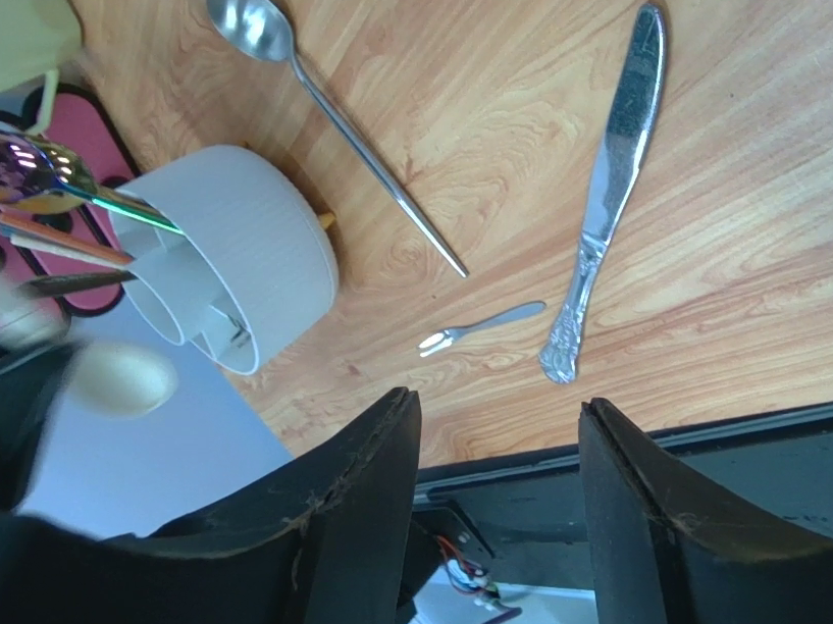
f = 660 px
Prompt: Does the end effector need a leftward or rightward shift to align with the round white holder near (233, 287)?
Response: left

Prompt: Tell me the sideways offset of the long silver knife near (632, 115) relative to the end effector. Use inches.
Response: right: 2.1 in

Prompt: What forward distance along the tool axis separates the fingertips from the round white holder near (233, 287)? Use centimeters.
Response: roughly 18.8 cm

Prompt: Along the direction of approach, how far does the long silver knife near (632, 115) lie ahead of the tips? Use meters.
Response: roughly 0.152 m

